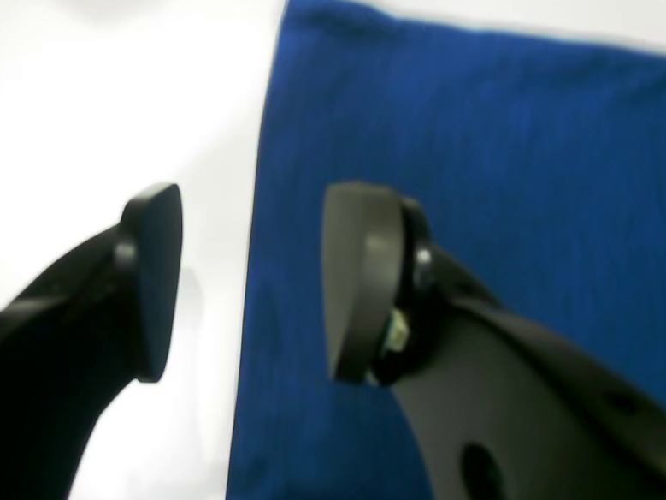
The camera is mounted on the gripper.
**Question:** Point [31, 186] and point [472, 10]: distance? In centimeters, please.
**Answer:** 23.9

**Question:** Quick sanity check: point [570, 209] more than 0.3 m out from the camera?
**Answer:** Nope

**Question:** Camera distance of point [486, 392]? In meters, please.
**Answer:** 0.076

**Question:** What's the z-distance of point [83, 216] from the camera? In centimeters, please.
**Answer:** 20.2

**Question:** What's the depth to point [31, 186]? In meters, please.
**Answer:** 0.197

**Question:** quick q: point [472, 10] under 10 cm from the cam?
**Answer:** Nope

